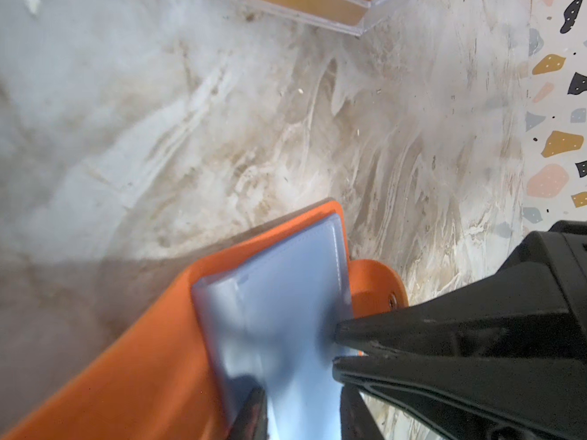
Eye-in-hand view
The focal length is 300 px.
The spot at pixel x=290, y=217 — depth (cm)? 11.5 centimeters
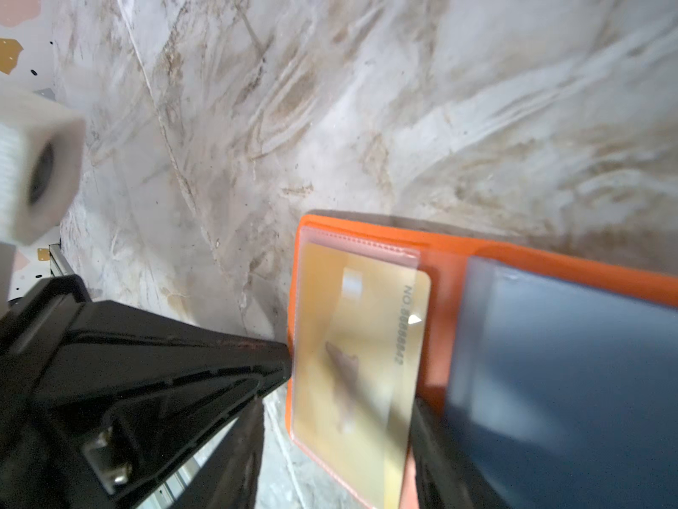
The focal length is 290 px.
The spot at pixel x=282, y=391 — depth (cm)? 14.2 centimeters
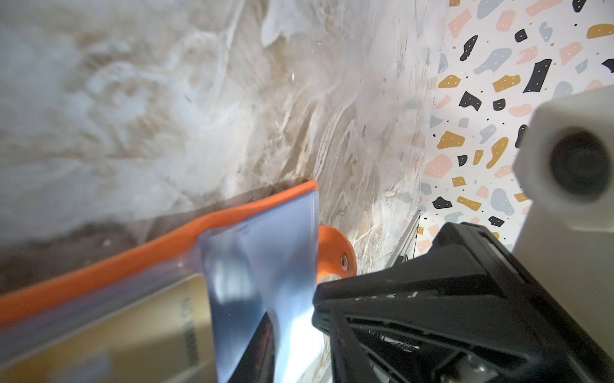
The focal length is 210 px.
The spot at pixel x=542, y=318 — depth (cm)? 8.5 centimeters
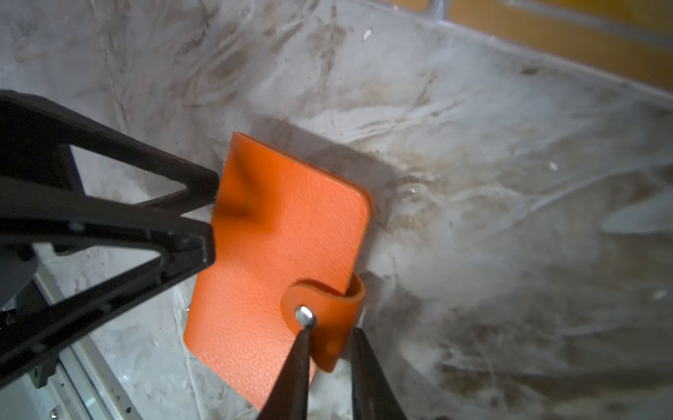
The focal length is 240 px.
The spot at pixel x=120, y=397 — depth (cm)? 18.7 centimeters
